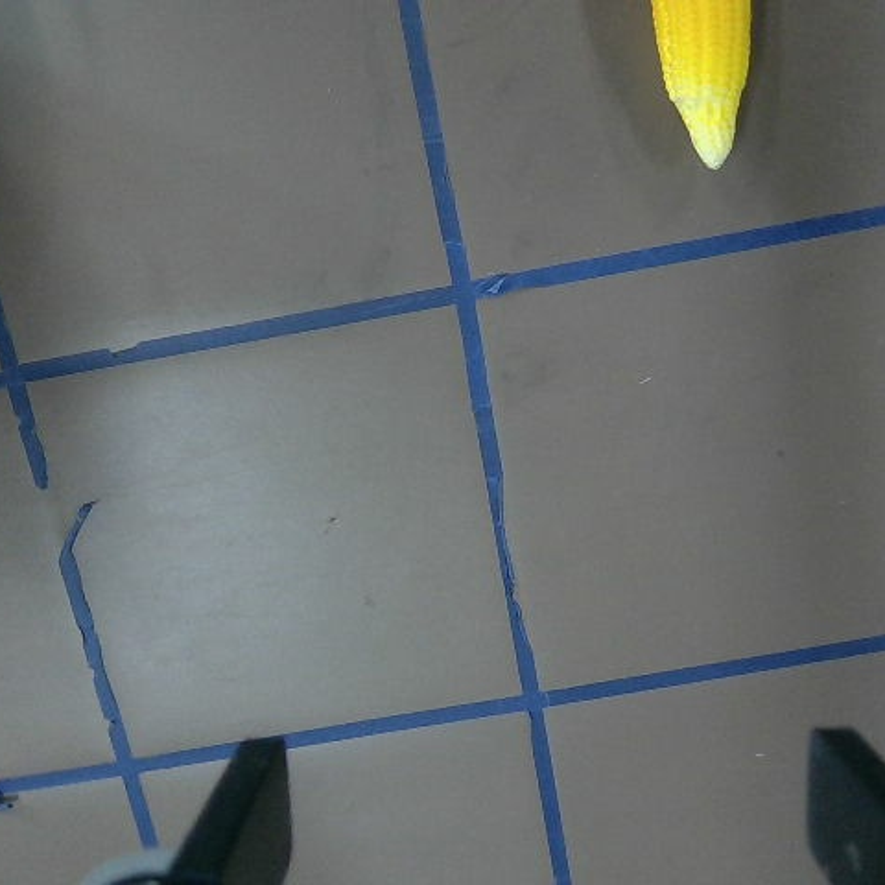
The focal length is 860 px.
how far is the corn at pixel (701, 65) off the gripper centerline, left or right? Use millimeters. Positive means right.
85
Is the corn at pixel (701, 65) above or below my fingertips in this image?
above
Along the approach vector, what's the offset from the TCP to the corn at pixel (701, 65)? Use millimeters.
246
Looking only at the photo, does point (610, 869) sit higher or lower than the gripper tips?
lower
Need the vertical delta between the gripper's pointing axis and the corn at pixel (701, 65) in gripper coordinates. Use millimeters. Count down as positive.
-204
